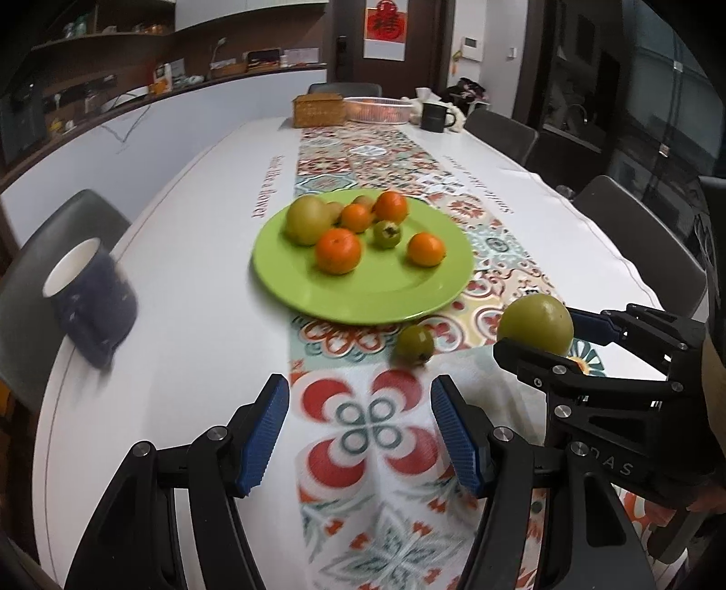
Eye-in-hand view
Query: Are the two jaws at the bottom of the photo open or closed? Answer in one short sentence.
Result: The jaws are open.
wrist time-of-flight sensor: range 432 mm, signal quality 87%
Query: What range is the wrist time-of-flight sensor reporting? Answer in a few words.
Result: 432 mm
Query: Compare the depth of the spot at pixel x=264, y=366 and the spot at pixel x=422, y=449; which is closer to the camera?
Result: The spot at pixel x=422, y=449
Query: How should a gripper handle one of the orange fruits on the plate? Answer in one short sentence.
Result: Grip it gently around its sides so that it isn't squashed or bruised.
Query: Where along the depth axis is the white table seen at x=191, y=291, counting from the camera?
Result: 0.24 m
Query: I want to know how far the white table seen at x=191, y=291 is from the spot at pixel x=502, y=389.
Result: 0.29 m
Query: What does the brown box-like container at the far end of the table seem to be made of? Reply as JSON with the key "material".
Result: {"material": "wicker"}
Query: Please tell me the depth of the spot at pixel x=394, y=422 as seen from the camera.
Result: 0.17 m
